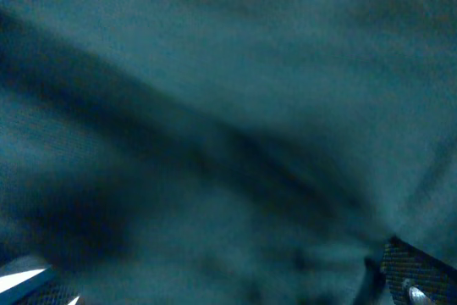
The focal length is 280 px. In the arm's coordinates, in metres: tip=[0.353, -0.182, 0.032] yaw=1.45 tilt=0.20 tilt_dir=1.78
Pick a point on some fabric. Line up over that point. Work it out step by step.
Fabric: at (245, 210)
Where the gripper would land: (257, 252)
Gap right in the picture ≈ -0.004 m
Gap up in the picture ≈ 0.018 m
Picture right, in the arm's axes = (cos(yaw), sin(yaw)) = (cos(1.45), sin(1.45)) = (0.121, 0.993)
Picture up, in the arm's axes = (-sin(yaw), cos(yaw)) = (-0.993, 0.121)
Move = gap right × picture right + gap up × picture up = -0.004 × (0.121, 0.993) + 0.018 × (-0.993, 0.121) = (-0.018, -0.002) m
Goal = tip + move = (0.353, -0.182) + (-0.018, -0.002) = (0.335, -0.184) m
Distance to move = √((-0.018)² + (-0.002)²) = 0.018 m
Lined up already (within 0.02 m)? 0.018 < 0.02, so yes
